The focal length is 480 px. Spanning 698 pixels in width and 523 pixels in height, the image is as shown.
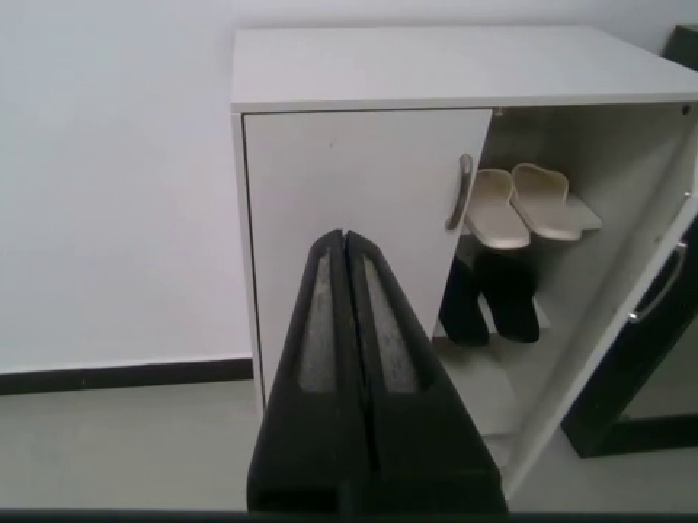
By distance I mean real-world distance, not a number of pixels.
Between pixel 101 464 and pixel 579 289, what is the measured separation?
3.306 feet

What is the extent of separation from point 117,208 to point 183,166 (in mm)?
151

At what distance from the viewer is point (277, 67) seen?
1.756 ft

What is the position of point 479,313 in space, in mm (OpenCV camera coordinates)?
(232, 94, 884)

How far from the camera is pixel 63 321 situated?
37.79 inches

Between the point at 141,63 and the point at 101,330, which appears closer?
the point at 141,63

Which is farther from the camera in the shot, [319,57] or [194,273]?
[194,273]

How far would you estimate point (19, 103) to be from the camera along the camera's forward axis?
2.250 ft

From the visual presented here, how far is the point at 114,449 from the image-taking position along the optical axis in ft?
3.306

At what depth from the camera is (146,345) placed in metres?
1.043

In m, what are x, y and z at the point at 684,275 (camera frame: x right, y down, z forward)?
(0.539, 0.023, 0.820)

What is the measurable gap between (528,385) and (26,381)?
43.41 inches

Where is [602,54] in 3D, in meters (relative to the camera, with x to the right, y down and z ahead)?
(0.324, -0.266, 0.647)

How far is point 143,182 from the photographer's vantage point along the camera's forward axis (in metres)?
0.798

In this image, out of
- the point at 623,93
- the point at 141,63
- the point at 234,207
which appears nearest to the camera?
the point at 623,93

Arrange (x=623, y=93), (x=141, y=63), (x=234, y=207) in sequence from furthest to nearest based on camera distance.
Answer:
(x=234, y=207), (x=141, y=63), (x=623, y=93)

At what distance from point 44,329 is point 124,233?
32.6 cm

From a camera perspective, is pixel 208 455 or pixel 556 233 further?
pixel 208 455

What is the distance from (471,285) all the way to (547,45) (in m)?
0.432

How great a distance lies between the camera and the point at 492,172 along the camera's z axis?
73.6cm

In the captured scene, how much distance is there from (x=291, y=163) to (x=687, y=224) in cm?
48.9

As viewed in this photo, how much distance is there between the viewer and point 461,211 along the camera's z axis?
0.575 metres

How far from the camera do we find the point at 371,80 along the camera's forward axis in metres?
0.516
